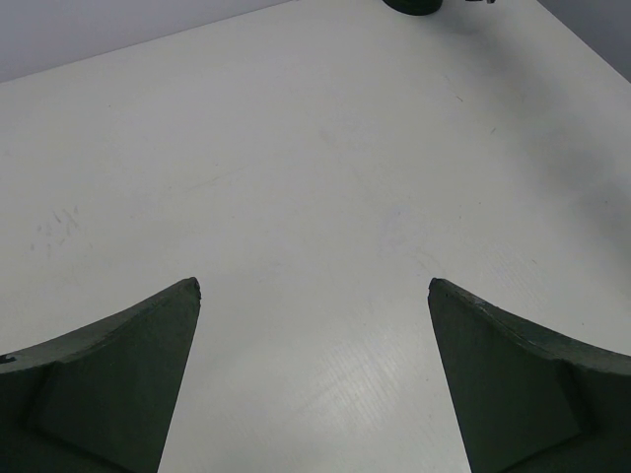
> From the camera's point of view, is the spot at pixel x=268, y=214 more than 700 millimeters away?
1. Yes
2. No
2
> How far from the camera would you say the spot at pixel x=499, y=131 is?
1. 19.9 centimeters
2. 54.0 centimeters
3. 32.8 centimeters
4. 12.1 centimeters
2
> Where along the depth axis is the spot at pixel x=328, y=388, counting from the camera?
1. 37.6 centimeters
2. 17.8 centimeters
1
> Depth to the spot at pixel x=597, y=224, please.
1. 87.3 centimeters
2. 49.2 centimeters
2
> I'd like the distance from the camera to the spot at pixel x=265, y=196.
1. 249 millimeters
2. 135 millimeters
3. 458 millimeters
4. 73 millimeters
3
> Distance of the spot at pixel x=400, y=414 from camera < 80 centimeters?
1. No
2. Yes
2
